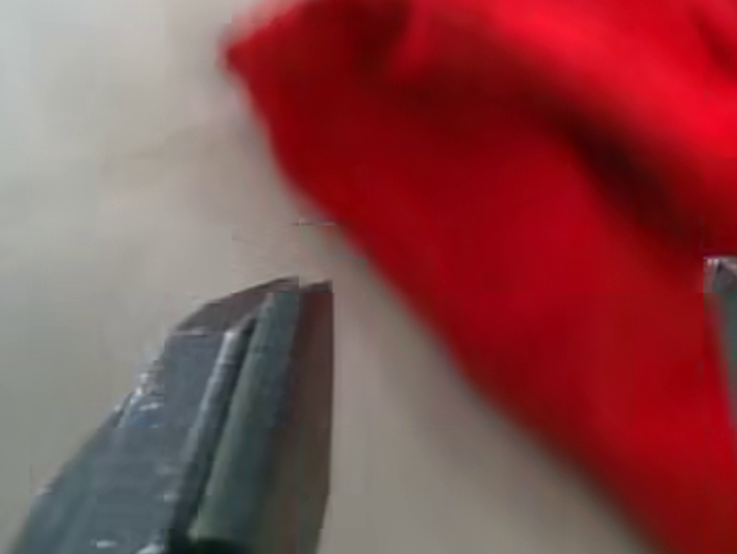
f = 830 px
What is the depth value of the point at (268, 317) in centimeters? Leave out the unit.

7.7

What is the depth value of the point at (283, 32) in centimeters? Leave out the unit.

14.3

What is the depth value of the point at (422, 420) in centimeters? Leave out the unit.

11.9

